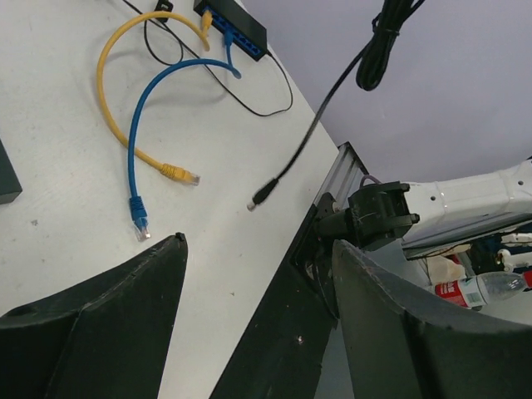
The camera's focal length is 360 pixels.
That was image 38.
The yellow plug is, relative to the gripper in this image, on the left.
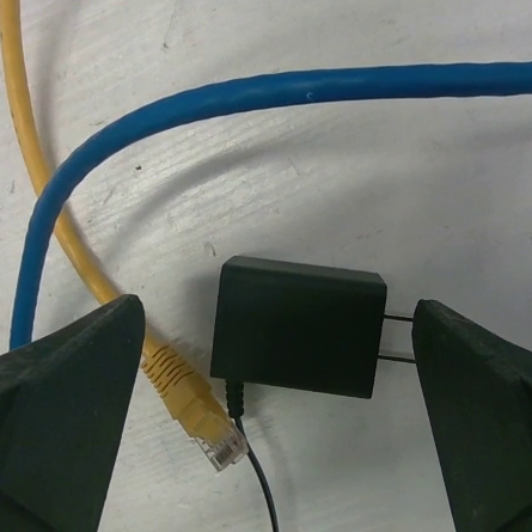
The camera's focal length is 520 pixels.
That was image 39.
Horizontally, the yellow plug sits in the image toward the left.
